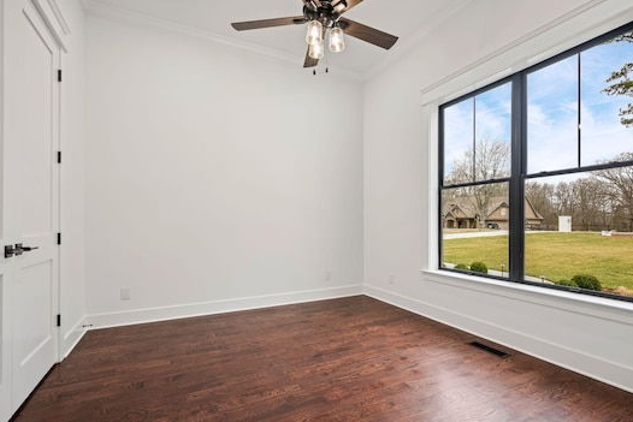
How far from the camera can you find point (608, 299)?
2151mm

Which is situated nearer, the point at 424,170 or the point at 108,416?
the point at 108,416

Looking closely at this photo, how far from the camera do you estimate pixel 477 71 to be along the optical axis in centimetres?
301

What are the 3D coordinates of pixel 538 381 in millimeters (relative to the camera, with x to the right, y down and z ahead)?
(1558, 1198, 2082)

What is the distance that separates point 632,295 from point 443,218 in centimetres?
175

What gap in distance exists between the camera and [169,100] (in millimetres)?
3549

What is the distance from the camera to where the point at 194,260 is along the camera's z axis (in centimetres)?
363

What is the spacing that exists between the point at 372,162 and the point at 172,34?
298 centimetres

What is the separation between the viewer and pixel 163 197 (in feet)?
11.5

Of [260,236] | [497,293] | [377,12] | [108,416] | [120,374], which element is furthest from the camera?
[260,236]

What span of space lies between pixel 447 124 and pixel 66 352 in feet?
14.4

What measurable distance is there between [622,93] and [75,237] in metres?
4.71

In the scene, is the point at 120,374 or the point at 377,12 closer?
the point at 120,374

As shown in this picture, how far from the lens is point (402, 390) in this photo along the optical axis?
2.00 m

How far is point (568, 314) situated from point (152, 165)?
416 centimetres

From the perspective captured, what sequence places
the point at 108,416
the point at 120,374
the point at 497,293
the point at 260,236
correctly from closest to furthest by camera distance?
the point at 108,416, the point at 120,374, the point at 497,293, the point at 260,236

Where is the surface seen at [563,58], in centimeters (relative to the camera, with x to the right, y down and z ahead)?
(205, -127, 250)

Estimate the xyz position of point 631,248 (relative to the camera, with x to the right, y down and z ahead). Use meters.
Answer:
(2.26, 0.27, 2.13)

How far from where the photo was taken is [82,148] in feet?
10.3

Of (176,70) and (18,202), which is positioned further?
(176,70)

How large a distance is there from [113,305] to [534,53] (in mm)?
4677

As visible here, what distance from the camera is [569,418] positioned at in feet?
5.53

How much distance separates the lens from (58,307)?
249 cm
